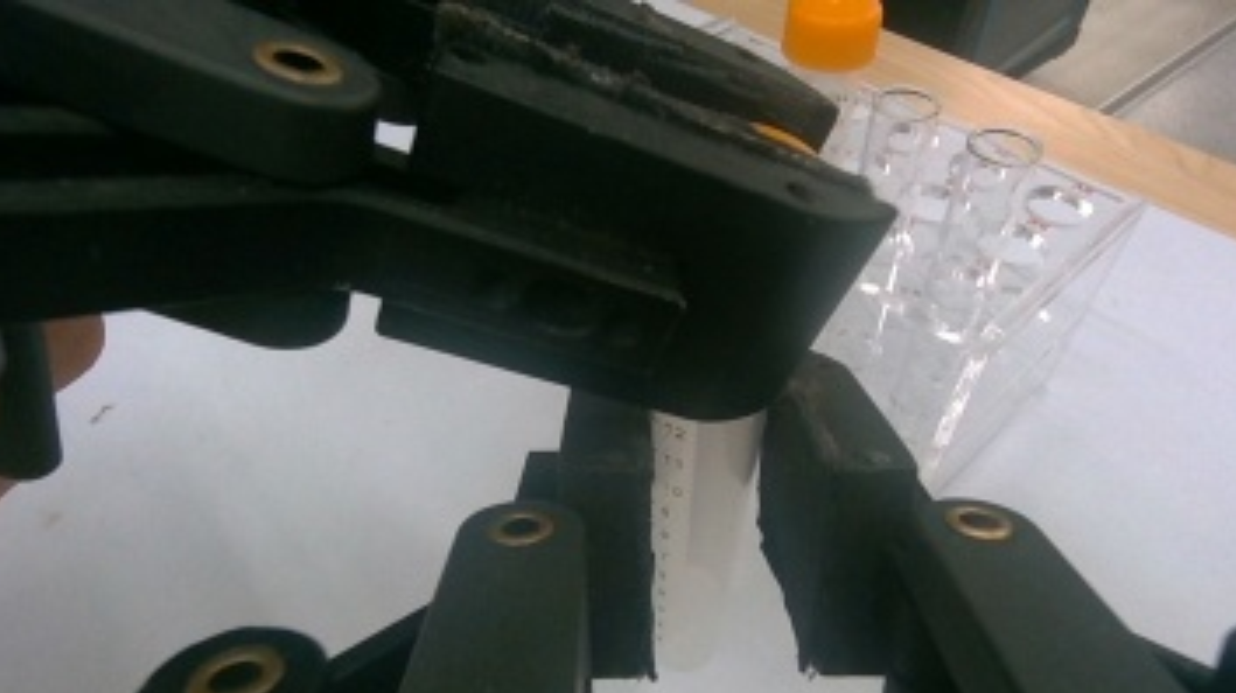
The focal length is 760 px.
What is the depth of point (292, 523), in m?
0.222
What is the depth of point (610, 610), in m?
0.090
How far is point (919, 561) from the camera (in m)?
0.083
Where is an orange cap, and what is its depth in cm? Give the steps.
Position in the image: (828, 43)
Edge pixels: (786, 36), (877, 36)
Size in pixels = 877 - 786 = 91 px
True size ~ 1.9 cm
Depth = focal length * true size / size in pixels = 760 * 1.9 / 91 = 15.9 cm
